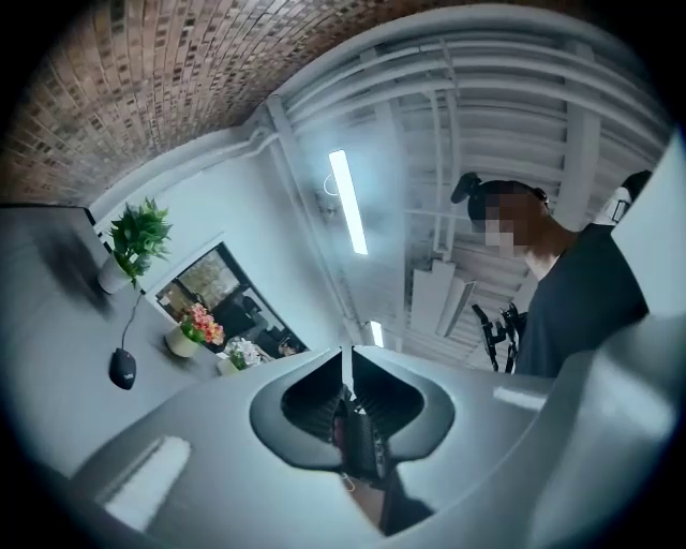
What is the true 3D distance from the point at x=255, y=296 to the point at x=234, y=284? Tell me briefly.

0.46m or so.

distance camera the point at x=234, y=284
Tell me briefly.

It's about 2.46m away.

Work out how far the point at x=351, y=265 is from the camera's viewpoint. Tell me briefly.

Depth: 3.33m.

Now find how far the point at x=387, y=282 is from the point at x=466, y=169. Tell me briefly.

About 2.19m apart.

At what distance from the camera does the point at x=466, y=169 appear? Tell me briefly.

1.19m, roughly.

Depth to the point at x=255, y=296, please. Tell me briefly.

I'd estimate 2.76m.

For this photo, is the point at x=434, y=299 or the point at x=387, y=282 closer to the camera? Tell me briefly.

It's the point at x=434, y=299.

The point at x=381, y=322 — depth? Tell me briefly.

It's about 4.10m away.

